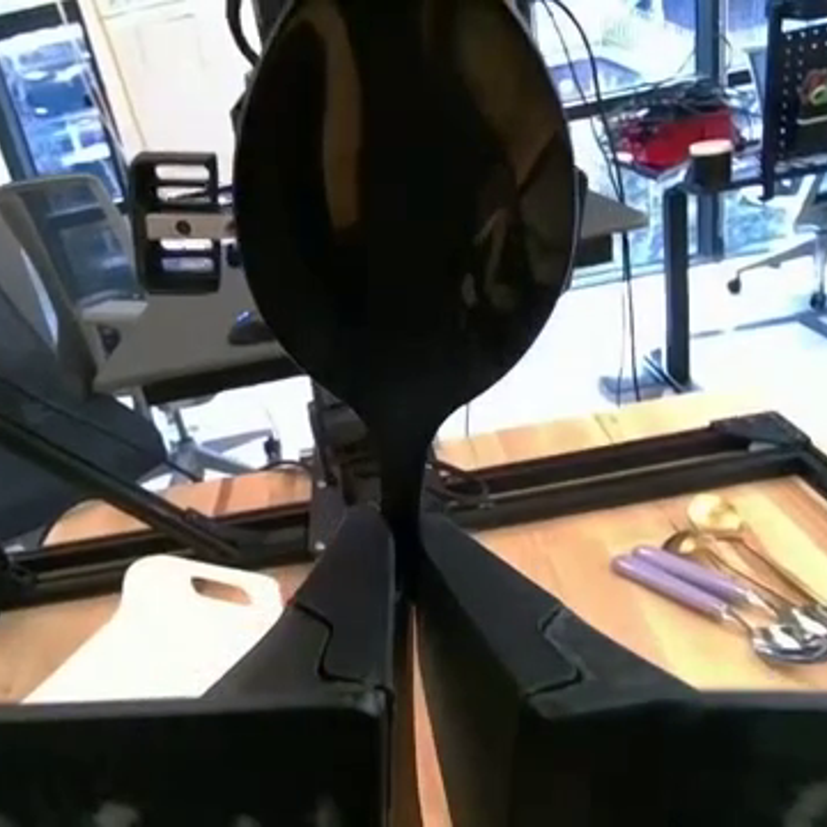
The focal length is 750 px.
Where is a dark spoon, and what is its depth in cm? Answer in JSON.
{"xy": [407, 184], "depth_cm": 9.1}
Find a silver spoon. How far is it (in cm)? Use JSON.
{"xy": [784, 644], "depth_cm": 46.9}
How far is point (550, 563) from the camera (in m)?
0.60
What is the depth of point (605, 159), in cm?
268.6
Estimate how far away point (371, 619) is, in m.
0.07
